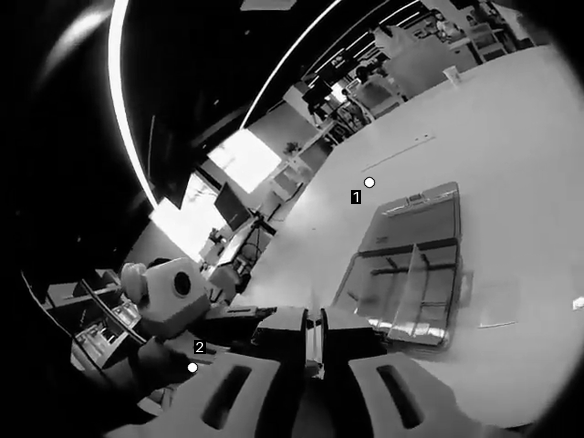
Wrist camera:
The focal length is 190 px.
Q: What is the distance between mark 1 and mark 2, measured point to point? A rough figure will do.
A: Straight line: 2 ft.
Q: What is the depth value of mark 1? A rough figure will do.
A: I'd say 2 ft.
